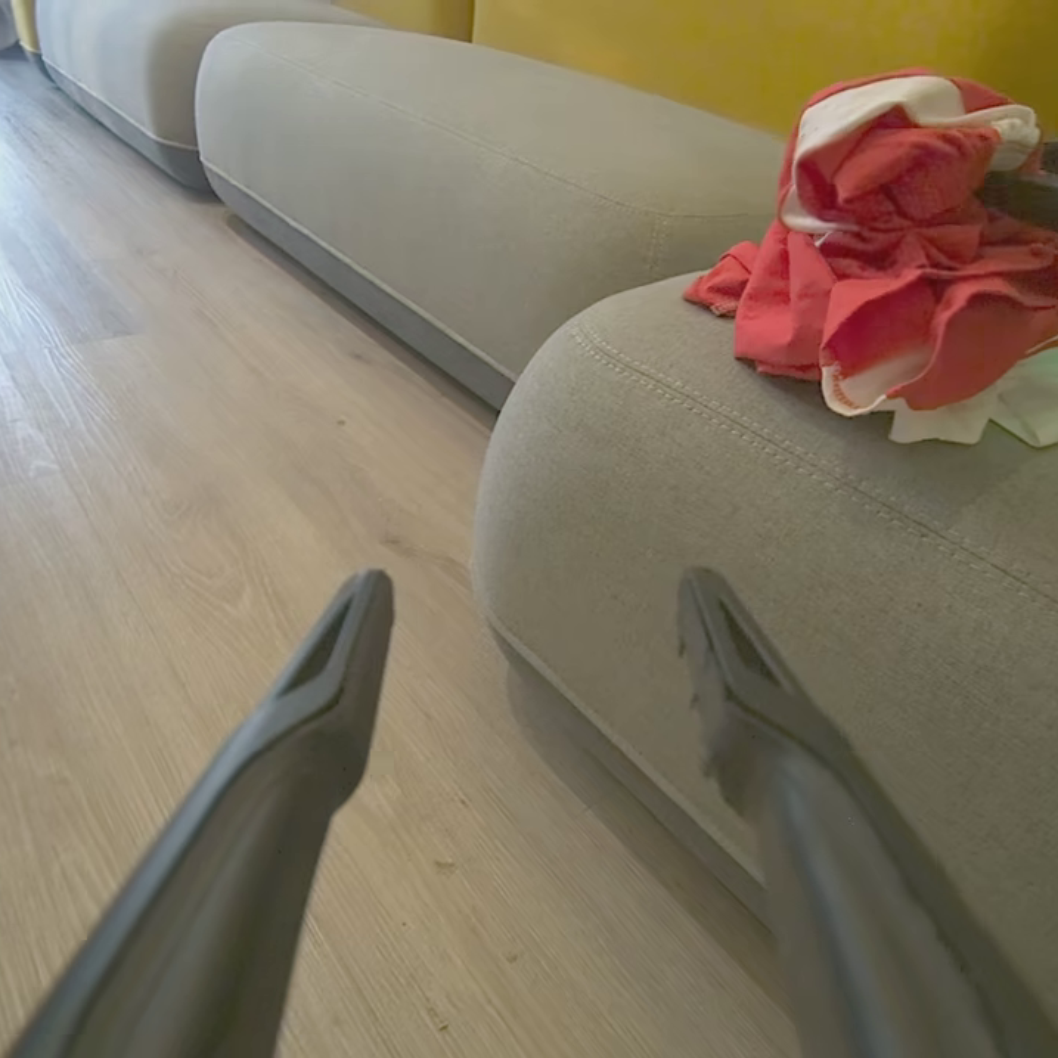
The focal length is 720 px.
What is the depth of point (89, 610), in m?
0.632
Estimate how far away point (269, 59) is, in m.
1.145
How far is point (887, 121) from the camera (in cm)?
29.6
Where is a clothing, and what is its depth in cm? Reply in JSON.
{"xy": [903, 292], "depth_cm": 29.7}
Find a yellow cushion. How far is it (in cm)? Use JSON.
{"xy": [732, 52], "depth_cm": 112.9}
